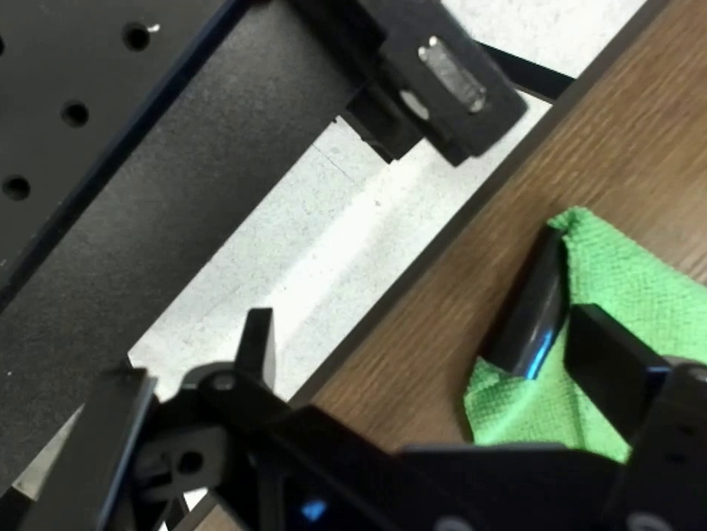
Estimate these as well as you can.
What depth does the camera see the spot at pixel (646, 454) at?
8.7 cm.
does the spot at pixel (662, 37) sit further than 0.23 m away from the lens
No.
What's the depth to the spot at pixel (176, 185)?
16.2 cm.
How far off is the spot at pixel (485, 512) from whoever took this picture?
8.0 cm.
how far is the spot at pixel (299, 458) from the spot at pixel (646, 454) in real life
5.5 cm.
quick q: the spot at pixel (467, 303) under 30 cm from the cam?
Yes.
